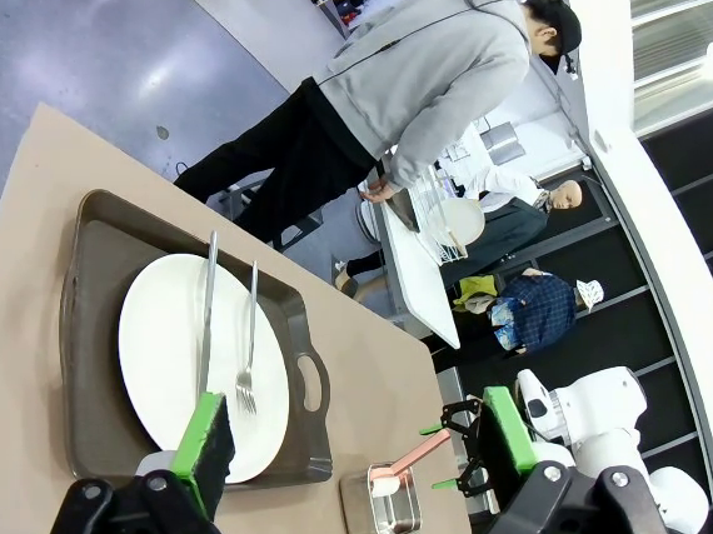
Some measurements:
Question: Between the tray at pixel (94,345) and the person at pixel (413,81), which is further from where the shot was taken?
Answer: The person.

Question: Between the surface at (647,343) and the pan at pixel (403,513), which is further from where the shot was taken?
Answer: The surface at (647,343).

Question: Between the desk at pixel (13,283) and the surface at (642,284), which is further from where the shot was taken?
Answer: The surface at (642,284).

